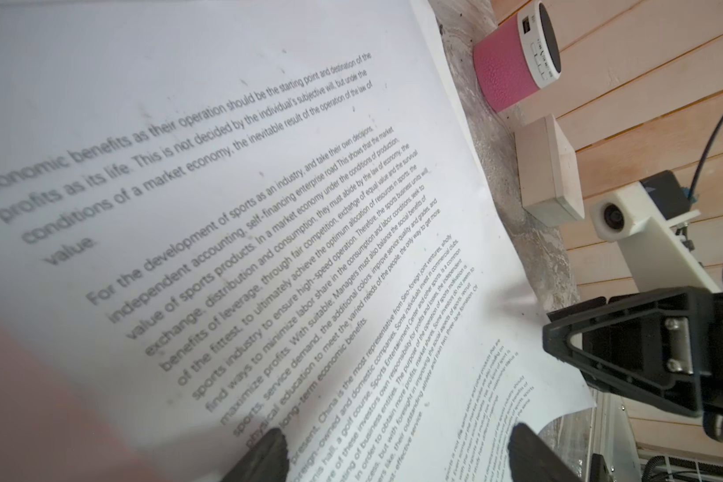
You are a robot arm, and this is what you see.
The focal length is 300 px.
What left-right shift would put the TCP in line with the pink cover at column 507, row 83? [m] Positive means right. +0.102
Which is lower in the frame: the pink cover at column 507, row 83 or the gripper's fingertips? the gripper's fingertips
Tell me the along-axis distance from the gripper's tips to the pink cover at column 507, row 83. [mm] 244
